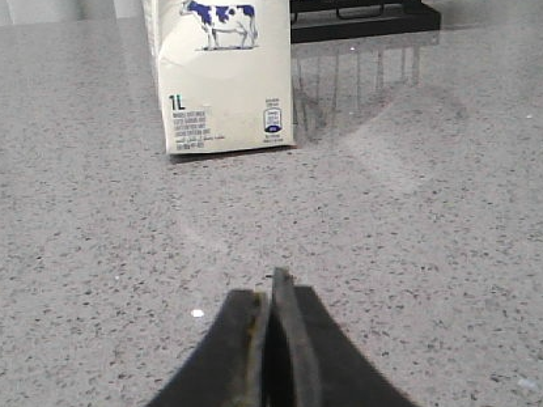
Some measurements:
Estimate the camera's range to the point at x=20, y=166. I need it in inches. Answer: Around 14.6 in
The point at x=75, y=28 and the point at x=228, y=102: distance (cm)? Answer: Around 41.6 cm
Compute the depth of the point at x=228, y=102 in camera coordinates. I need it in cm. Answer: Around 34.7 cm
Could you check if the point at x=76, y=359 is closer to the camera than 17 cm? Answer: No
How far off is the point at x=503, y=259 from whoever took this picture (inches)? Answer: Around 10.2 in
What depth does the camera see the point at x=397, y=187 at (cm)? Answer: Around 31.9 cm
